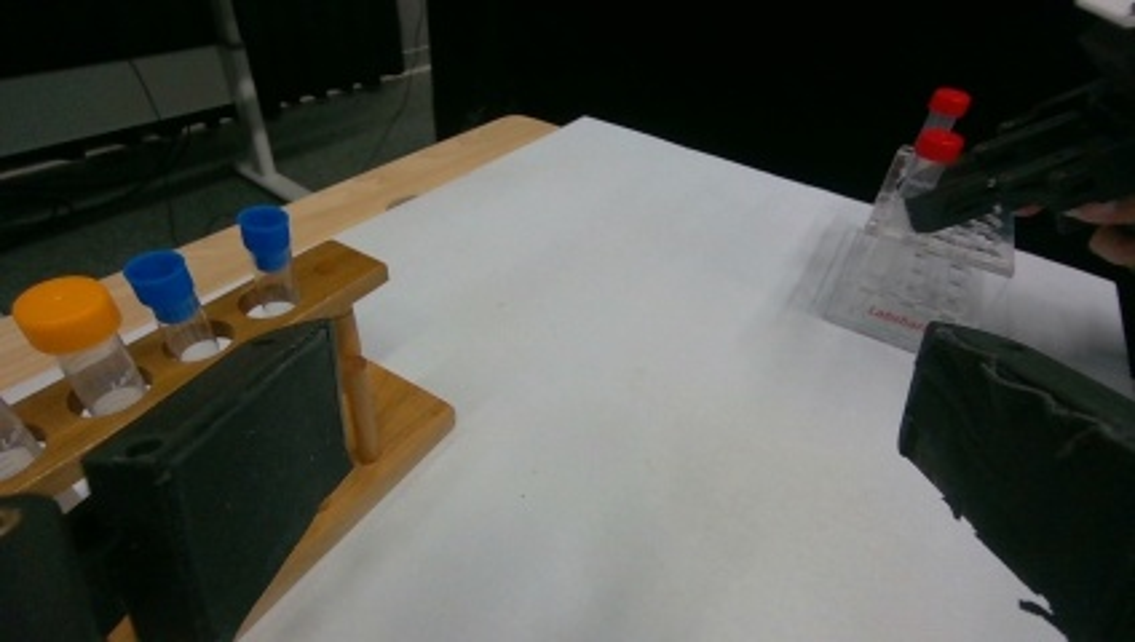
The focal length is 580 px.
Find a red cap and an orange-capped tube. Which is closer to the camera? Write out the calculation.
Red cap: pixel (940, 143), depth: about 30.9 cm
Orange-capped tube: pixel (65, 311), depth: about 15.3 cm
Compare the depths: 15.3 < 30.9
Answer: orange-capped tube
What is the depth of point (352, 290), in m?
0.24
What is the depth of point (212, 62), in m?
1.51
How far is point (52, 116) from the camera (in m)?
1.31
